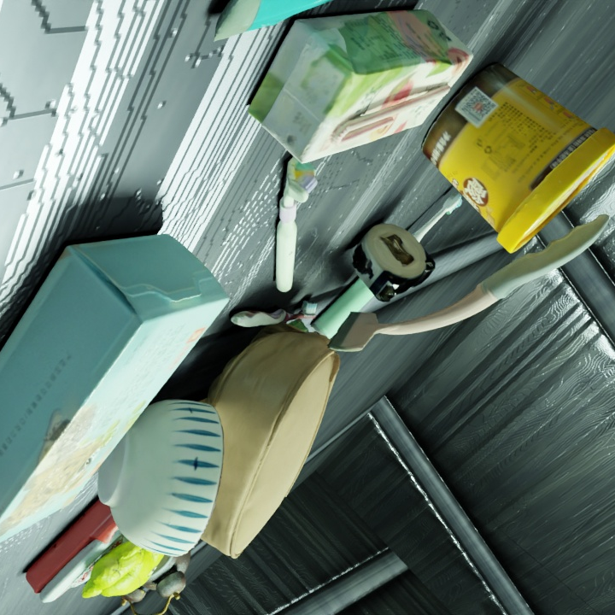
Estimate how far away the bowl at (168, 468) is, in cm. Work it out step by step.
Edge pixels: (166, 400), (166, 555)
True size ~ 11.6 cm
Apparent size = 555 - 400 = 155 px
Focal length ~ 780 px
Distance from the camera = focal length * true size / apparent size = 780 * 11.6 / 155 = 58.4 cm
